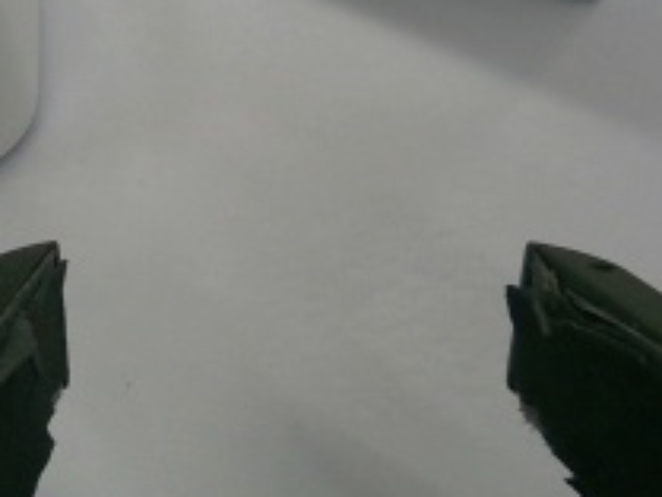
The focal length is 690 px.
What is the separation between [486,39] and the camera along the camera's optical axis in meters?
0.22

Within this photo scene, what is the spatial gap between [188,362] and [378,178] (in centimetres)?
7.3

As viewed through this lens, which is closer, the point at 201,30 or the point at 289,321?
the point at 289,321

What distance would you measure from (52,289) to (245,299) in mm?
85

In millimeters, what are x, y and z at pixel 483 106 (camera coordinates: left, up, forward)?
(-43, 41, 208)

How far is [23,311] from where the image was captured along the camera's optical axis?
0.08 meters

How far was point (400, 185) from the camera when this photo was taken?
0.631ft

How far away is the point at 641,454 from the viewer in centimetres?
7.9

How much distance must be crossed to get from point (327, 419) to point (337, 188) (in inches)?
2.53

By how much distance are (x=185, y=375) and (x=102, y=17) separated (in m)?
0.13

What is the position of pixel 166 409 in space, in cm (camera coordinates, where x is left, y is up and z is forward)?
(3.8, -3.8, 15.7)

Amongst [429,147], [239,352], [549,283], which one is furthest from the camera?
[429,147]

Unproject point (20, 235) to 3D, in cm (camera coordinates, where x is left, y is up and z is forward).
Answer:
(8.4, 0.3, 17.8)

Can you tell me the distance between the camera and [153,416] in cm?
15.6

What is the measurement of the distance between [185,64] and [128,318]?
0.09m

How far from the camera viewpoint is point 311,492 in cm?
15.0

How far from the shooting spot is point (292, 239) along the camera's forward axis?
182mm

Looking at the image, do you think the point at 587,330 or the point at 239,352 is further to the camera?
the point at 239,352

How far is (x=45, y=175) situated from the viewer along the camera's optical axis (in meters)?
0.19

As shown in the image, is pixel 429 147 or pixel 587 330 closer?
pixel 587 330

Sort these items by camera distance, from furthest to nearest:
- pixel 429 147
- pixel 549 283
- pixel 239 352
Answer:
pixel 429 147 → pixel 239 352 → pixel 549 283

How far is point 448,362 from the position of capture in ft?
0.55

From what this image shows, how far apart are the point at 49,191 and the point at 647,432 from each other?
0.524 feet
